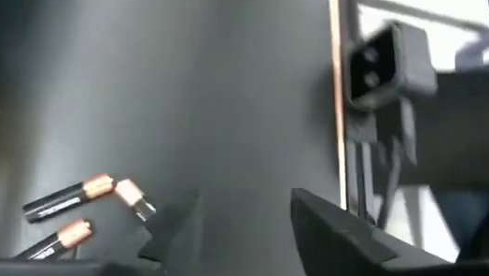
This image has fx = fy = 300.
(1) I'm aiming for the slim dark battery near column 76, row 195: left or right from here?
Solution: left
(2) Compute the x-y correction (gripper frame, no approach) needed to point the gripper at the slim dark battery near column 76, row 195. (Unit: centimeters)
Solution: left: 8.8 cm / down: 2.3 cm
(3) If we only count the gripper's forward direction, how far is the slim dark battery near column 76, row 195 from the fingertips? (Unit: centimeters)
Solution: 4.8 cm
